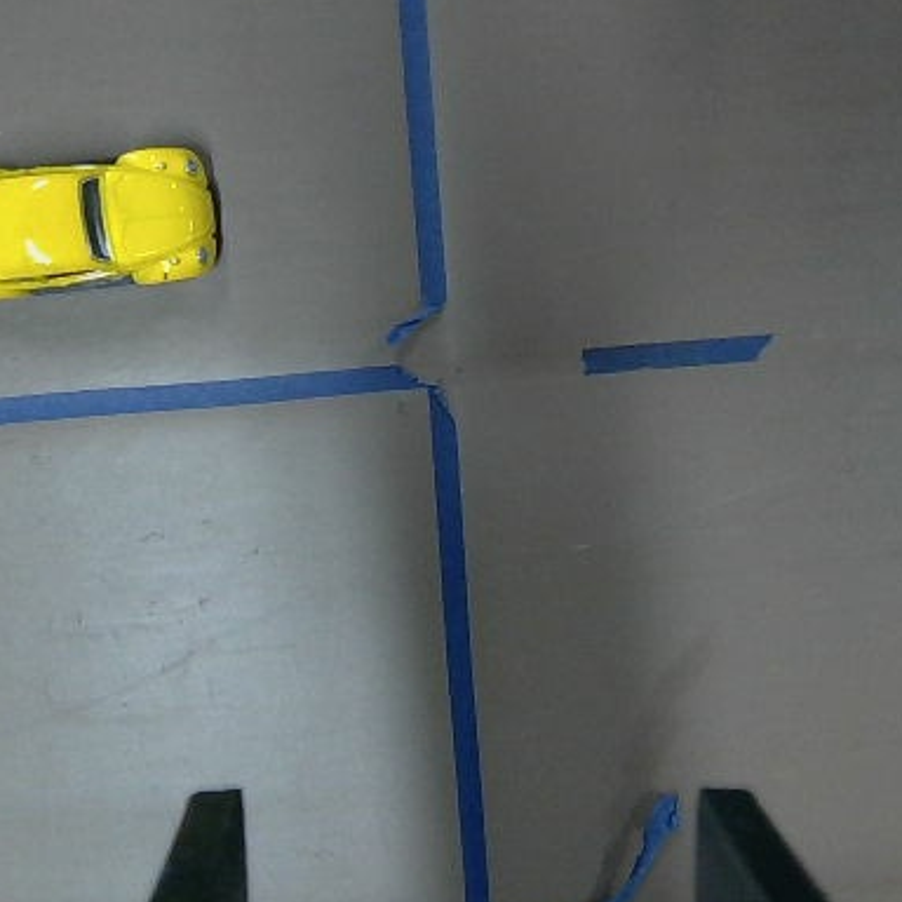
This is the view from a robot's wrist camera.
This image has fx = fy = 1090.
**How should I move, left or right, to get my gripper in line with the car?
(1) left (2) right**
(1) left

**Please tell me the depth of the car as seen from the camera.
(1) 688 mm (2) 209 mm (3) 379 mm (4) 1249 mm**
(3) 379 mm

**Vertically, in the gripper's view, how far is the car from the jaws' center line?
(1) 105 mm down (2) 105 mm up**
(2) 105 mm up

